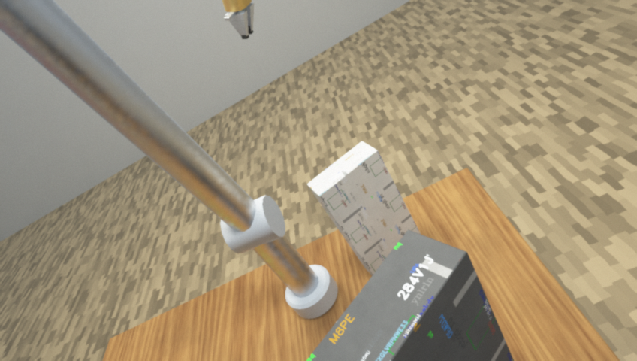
Prompt: I wonder if the spot at pixel column 505, row 65 is further away from the camera than the box at pixel column 364, row 204.
A) Yes
B) No
Response: A

Prompt: How far does the camera sit from the spot at pixel column 108, row 330?
A) 358 centimetres
B) 195 centimetres
C) 659 centimetres
Response: B

Prompt: Which one is farther, camera-wise: the spot at pixel column 423, row 36 or the spot at pixel column 466, row 229?
A) the spot at pixel column 423, row 36
B) the spot at pixel column 466, row 229
Response: A

Prompt: Which is farther away in this picture, the spot at pixel column 83, row 73 or the spot at pixel column 202, row 280?
A) the spot at pixel column 202, row 280
B) the spot at pixel column 83, row 73
Response: A

Prompt: How far is the spot at pixel column 366, row 251 from me, looking through this camera?
A) 54 centimetres
B) 38 centimetres
C) 77 centimetres
Response: A

Prompt: how far away is the box at pixel column 364, row 204 from the spot at pixel column 505, row 65
A) 366 centimetres
B) 179 centimetres
Response: B

